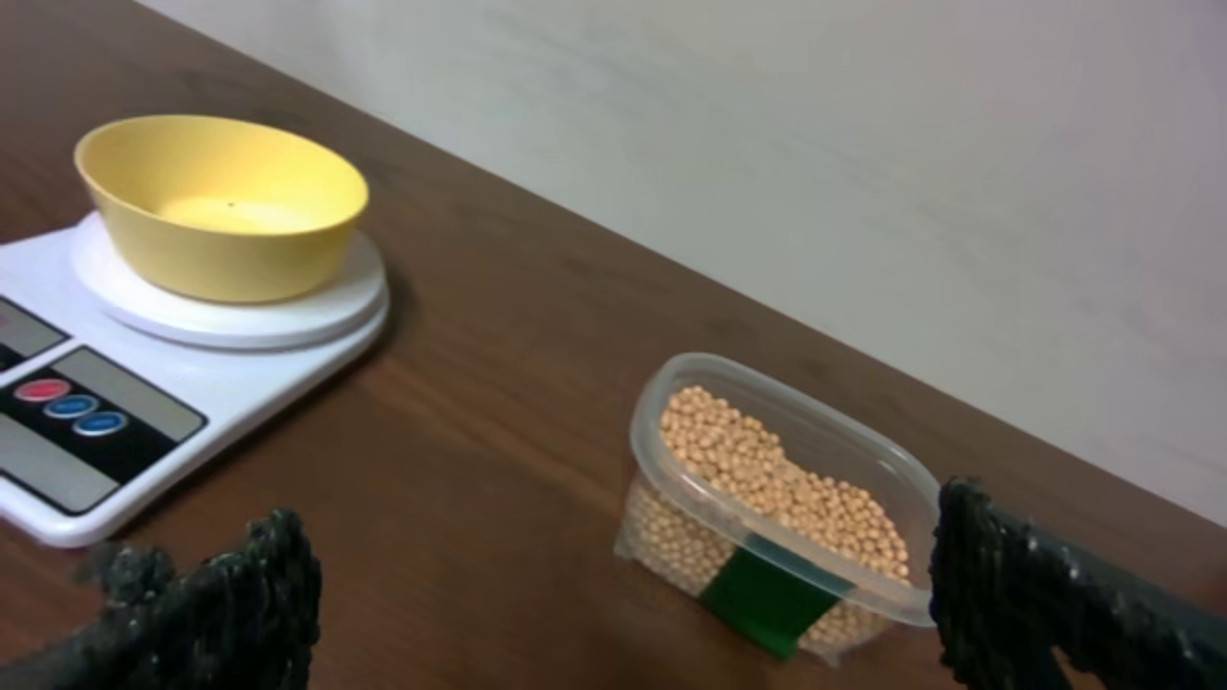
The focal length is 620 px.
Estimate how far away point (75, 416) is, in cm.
23.7
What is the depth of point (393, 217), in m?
0.492
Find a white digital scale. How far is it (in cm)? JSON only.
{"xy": [146, 372], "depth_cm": 26.1}
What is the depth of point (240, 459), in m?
0.271
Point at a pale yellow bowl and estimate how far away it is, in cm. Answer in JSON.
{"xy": [232, 202], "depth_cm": 34.1}
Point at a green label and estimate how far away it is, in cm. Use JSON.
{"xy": [769, 604], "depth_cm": 26.6}
